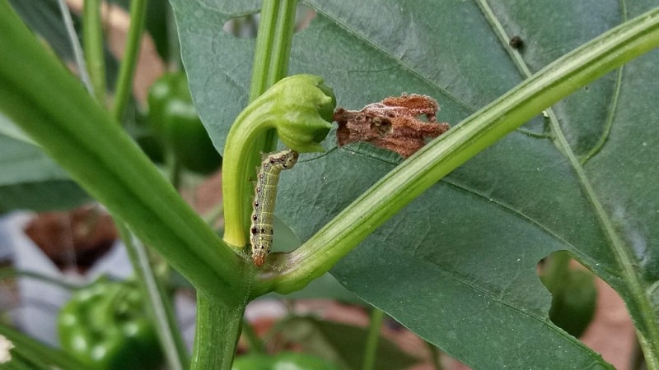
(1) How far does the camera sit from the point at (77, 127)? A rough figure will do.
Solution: 10 cm
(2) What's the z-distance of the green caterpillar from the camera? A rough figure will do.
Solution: 13 cm
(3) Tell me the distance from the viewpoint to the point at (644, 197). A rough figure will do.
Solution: 15 cm
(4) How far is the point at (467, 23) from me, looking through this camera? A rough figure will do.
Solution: 15 cm
